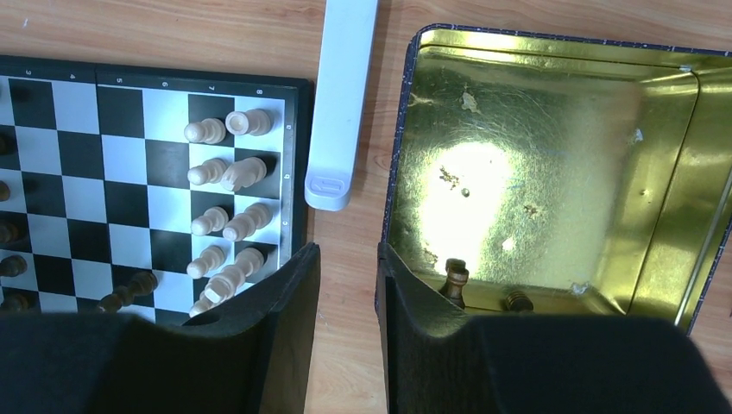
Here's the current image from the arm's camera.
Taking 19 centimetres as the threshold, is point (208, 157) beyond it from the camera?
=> yep
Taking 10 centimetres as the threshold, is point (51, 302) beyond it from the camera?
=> yep
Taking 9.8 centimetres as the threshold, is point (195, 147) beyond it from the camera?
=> yep
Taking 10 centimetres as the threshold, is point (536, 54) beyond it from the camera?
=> yep
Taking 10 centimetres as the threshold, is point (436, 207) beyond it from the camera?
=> yep
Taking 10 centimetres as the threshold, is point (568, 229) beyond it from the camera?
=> yep
